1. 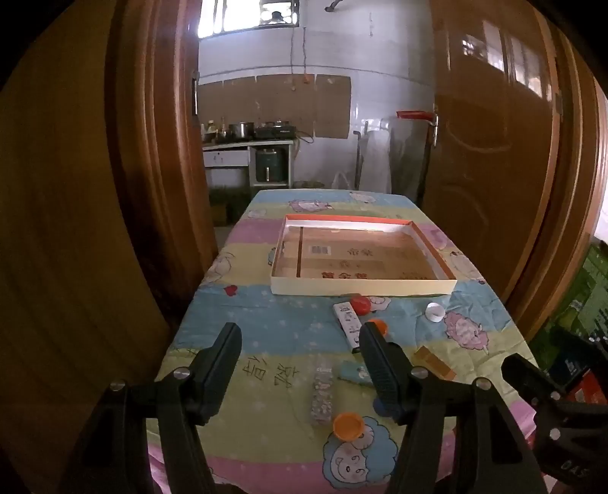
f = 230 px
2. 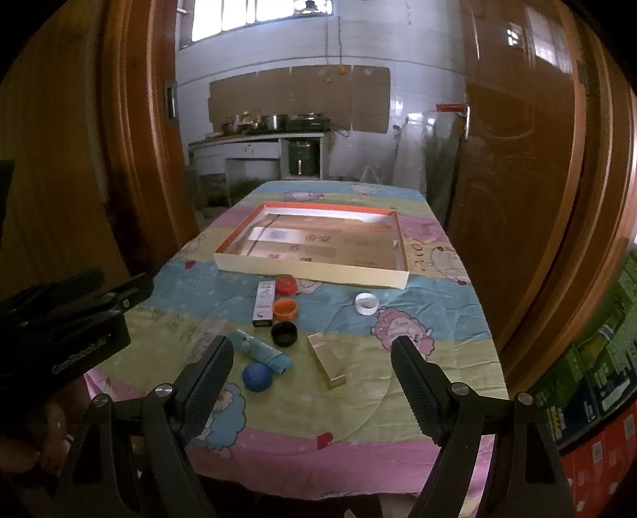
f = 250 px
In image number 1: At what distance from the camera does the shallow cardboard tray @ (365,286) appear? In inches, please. 12.9 inches
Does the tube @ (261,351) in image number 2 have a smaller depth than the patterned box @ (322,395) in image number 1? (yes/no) No
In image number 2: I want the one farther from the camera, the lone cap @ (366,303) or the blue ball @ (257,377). The lone cap
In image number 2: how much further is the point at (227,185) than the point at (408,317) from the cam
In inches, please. 66.6 inches
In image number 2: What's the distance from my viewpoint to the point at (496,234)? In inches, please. 25.3 inches
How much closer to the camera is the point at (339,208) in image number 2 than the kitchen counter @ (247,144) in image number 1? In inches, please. 41.4 inches
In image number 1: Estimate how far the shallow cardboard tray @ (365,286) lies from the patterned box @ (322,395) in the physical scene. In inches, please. 6.7 inches
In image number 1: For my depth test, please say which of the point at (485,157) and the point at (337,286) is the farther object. The point at (485,157)
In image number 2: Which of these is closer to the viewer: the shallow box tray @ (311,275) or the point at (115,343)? The point at (115,343)
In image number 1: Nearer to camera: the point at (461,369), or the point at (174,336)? The point at (461,369)
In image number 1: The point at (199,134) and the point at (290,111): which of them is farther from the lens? The point at (290,111)
